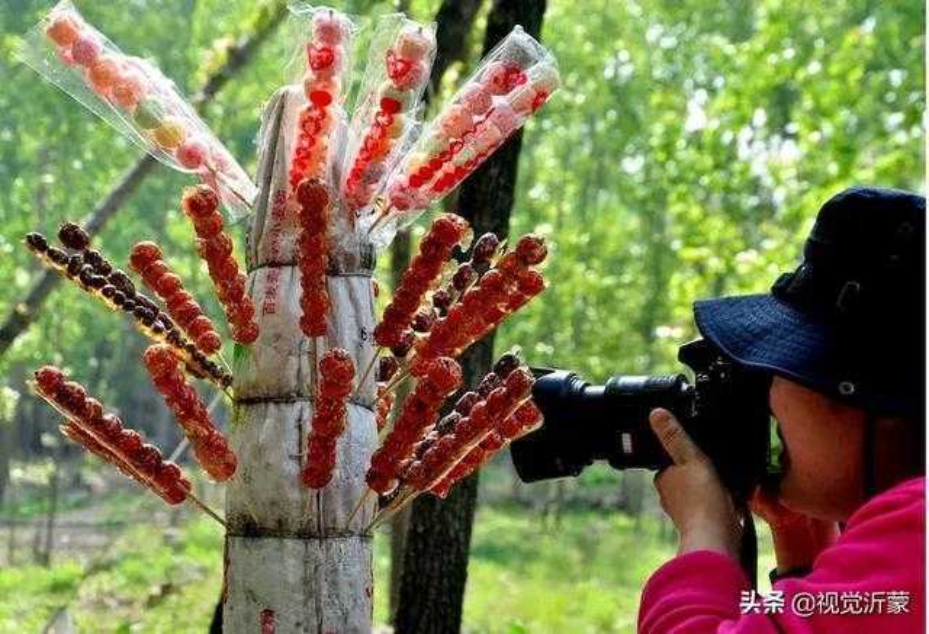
- How far off is the plastic wrapped skewer at (466, 131) from the bamboo skewer stick at (119, 453) (feet)? Number only.
= 1.6
- The navy bucket hat at (842, 306) further away than the bamboo skewer stick at (119, 453)? (Y/N)
= N
- Say how far the red candied fruit skewer at (221, 261) is from the dslr camera at (630, 433). Report lengths in feet. Number only.
= 1.5
- Please compute the straight-line distance between the point at (344, 453) and the navy bucket hat at (842, 306). Report lengths in feet. Number only.
= 1.8
